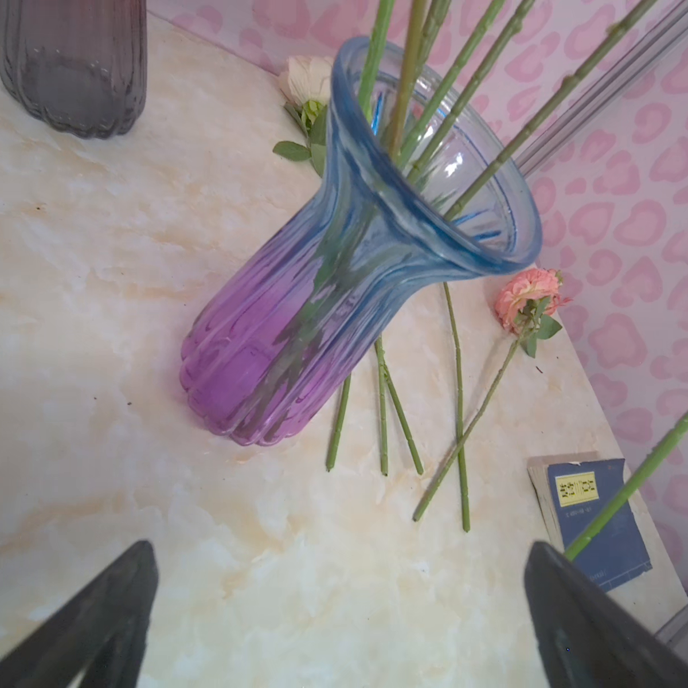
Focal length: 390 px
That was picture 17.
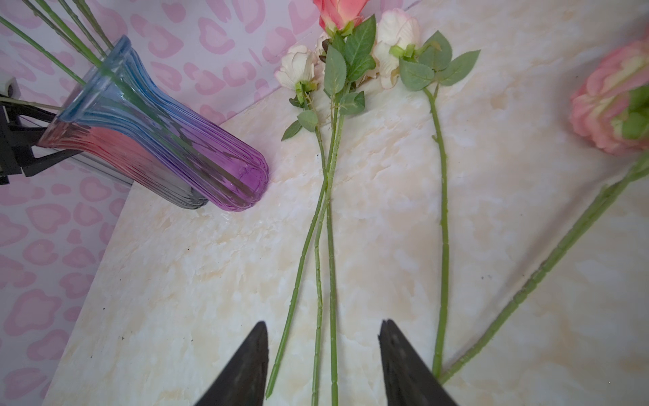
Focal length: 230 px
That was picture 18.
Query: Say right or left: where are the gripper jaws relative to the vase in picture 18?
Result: Right.
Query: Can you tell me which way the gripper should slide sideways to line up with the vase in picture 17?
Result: Left.
